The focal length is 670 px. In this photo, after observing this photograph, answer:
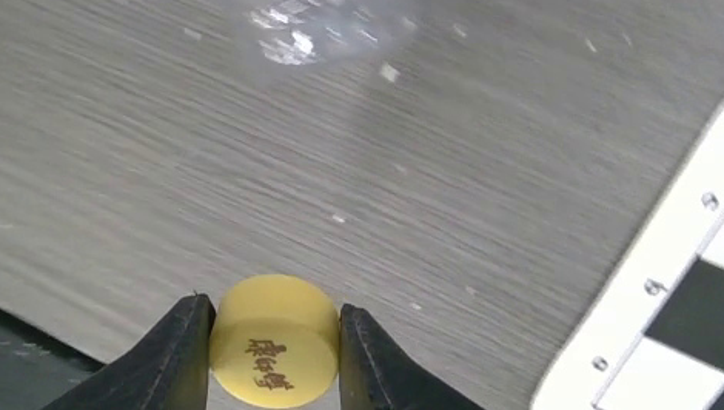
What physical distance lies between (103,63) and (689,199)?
0.770ft

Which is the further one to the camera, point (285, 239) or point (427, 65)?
point (285, 239)

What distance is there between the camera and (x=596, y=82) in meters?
0.25

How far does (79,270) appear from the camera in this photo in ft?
1.02

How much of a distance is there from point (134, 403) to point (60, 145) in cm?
24.1

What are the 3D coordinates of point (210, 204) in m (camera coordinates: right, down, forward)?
(-0.067, 0.000, 0.287)

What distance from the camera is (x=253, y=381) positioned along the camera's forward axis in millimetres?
141

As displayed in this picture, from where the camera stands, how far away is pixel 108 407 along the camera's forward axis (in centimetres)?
8.0

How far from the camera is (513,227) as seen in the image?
0.876 ft

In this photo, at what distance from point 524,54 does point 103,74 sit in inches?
6.71

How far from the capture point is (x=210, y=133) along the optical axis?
0.28 metres

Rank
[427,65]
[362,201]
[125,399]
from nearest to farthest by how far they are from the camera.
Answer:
[125,399] → [427,65] → [362,201]

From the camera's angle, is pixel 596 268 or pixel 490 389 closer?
pixel 596 268

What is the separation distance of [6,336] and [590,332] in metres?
0.29

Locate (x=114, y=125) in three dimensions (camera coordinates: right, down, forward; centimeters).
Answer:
(-10.9, -3.5, 28.4)

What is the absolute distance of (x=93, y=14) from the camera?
0.888 ft

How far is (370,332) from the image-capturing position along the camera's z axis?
0.12 metres

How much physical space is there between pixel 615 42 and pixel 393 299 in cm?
12.8

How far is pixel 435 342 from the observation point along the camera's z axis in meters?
0.29

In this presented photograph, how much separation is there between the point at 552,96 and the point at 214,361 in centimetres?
16.5

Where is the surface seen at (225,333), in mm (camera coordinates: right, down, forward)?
(-29, 27, 136)

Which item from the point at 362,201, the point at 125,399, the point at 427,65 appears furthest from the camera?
the point at 362,201

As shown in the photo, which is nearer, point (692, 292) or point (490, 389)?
point (692, 292)
